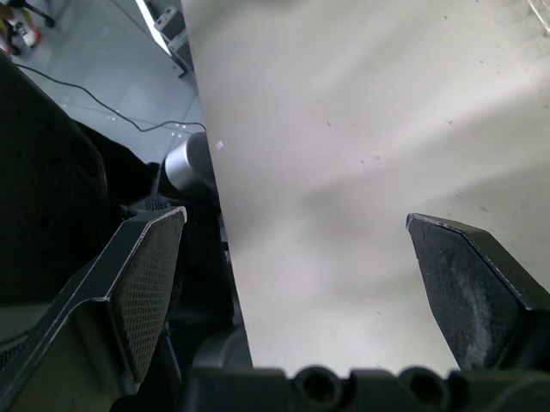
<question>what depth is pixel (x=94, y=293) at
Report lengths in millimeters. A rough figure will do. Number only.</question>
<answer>59</answer>
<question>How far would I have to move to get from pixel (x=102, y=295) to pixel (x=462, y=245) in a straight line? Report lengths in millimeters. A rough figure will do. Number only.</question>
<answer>75</answer>
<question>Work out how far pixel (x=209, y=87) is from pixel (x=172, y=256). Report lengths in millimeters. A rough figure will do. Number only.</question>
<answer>190</answer>
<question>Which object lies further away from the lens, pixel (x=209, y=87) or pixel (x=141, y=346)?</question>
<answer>pixel (x=209, y=87)</answer>
